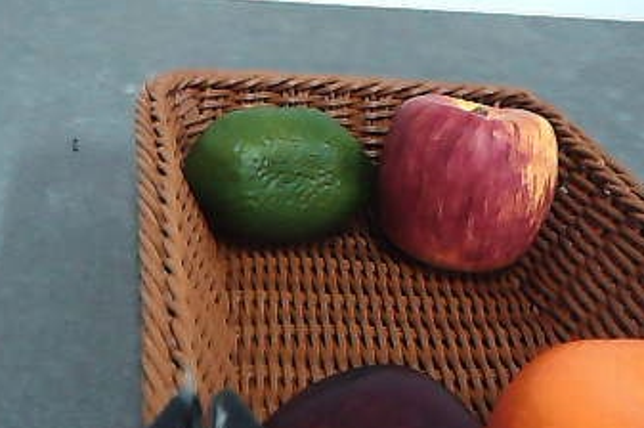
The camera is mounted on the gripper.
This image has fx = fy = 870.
Moving the green fruit at (274, 172) over to the red apple at (469, 169) requires a horizontal shift in the frame to the right.
Moving the basket at (260, 321) over to the red apple at (469, 169) requires a horizontal shift in the frame to the right.
Vertical direction of the basket at (260, 321) from the green fruit at (274, 172) in the frame: down
Sliding the basket at (260, 321) over to the red apple at (469, 169) would move it in the image in this vertical direction: up.
